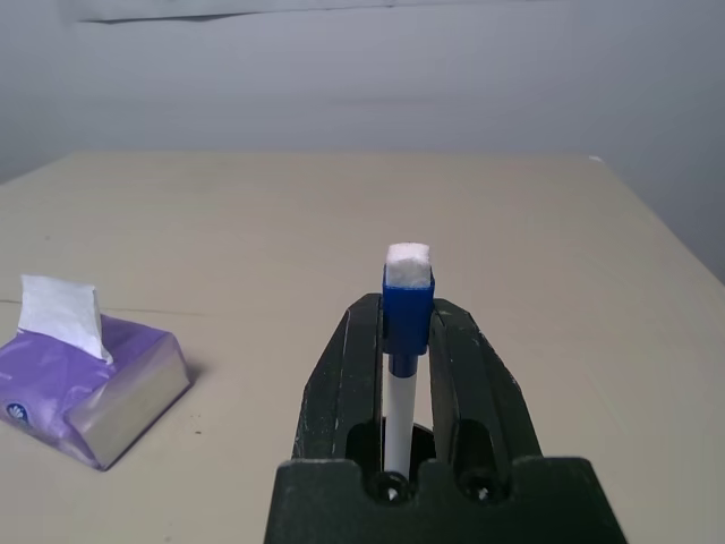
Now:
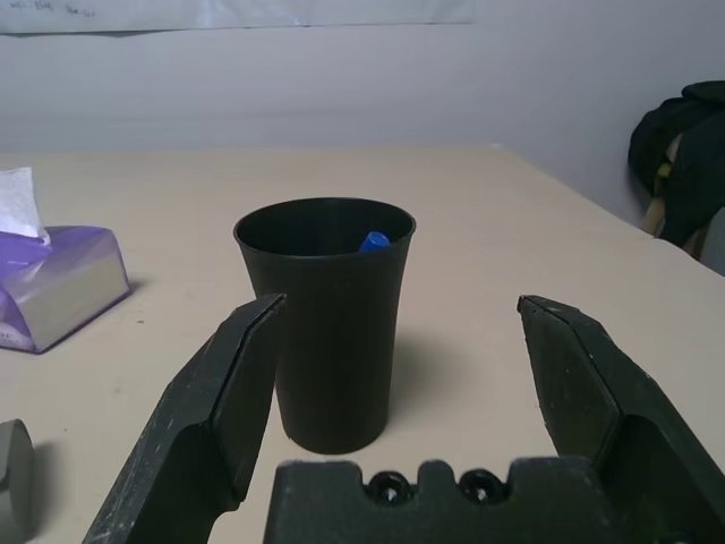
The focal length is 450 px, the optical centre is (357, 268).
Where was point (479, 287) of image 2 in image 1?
[557, 420]
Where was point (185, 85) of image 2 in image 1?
[262, 70]
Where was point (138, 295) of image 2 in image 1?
[200, 387]
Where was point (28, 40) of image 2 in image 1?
[117, 27]
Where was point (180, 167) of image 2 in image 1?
[252, 178]
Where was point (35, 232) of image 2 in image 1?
[99, 351]
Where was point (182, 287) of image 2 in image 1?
[241, 381]
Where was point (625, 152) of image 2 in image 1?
out of view
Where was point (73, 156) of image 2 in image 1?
[153, 156]
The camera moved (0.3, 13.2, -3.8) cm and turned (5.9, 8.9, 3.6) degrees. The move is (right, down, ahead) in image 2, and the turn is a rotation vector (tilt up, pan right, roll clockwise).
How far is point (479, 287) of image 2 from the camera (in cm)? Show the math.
In image 1: (557, 420)
Lens distortion: small
Corrected for the turn = (557, 420) rotated by (-5.9, -8.9, -3.6) degrees = (494, 453)
Disparity in y = 453 - 287 = 166 px
Pixels from centre = 453 - 268 = 185 px
Depth = (focal length × move down - pixels from centre × move ahead) / disparity = (450 × 13.2 - 185 × (-3.8)) / 166 = (5940 - (-703)) / 166 = 6643 / 166 = 40.0 cm
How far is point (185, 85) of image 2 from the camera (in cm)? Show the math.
In image 1: (262, 70)
Lens distortion: small
Corrected for the turn = (262, 70) rotated by (-5.9, -8.9, -3.6) degrees = (180, 124)
Disparity in y = 124 - 85 = 39 px
Pixels from centre = 124 - 268 = -144 px
Depth = (focal length × move down - pixels from centre × move ahead) / disparity = (450 × 13.2 - (-144) × (-3.8)) / 39 = (5940 - 547.2) / 39 = 5392.8 / 39 = 138.3 cm
